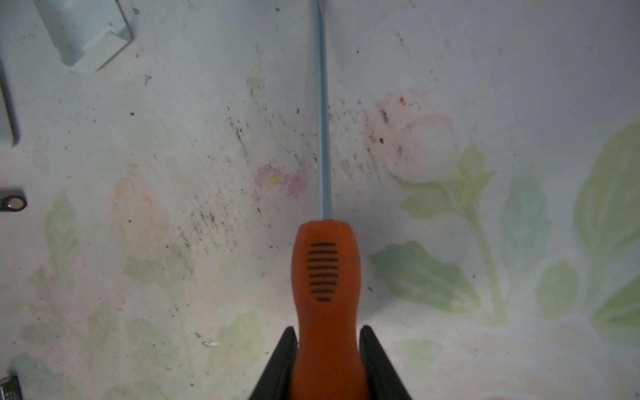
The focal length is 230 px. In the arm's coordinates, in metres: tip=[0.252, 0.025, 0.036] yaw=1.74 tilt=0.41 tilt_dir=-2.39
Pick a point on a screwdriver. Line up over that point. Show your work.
Screwdriver: pixel (326, 277)
Going straight down, the gripper lands at: (334, 304)
Gap right in the image ≈ 0.006 m (measured in the arm's xy plane; from this camera angle, the point appears left of the landing spot)
Gap up in the image ≈ 0.033 m
Image right, in the arm's axes = (cos(yaw), sin(yaw)) = (cos(1.74), sin(1.74)) = (-0.168, 0.986)
Image up, in the arm's axes = (-sin(yaw), cos(yaw)) = (-0.986, -0.168)
Move = gap right × image right + gap up × image up = 0.006 × (-0.168, 0.986) + 0.033 × (-0.986, -0.168) = (-0.034, 0.000) m
New position = tip + move = (0.252, 0.025) + (-0.034, 0.000) = (0.218, 0.025) m
Distance to move = √((-0.034)² + 0.000²) = 0.034 m
Already lined up (within 0.02 m)? 0.034 ≥ 0.02, so no
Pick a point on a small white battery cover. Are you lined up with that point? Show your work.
Small white battery cover: pixel (89, 35)
Going straight down, the gripper lands at: (334, 304)
Gap right in the image ≈ -0.136 m
Gap up in the image ≈ 0.136 m
Image right, in the arm's axes = (cos(yaw), sin(yaw)) = (cos(1.74), sin(1.74)) = (-0.168, 0.986)
Image up, in the arm's axes = (-sin(yaw), cos(yaw)) = (-0.986, -0.168)
Move = gap right × image right + gap up × image up = -0.136 × (-0.168, 0.986) + 0.136 × (-0.986, -0.168) = (-0.111, -0.157) m
New position = tip + move = (0.252, 0.025) + (-0.111, -0.157) = (0.141, -0.132) m
Distance to move = √((-0.111)² + (-0.157)²) = 0.192 m
Lined up (within 0.02 m)? 0.192 ≥ 0.02, so no
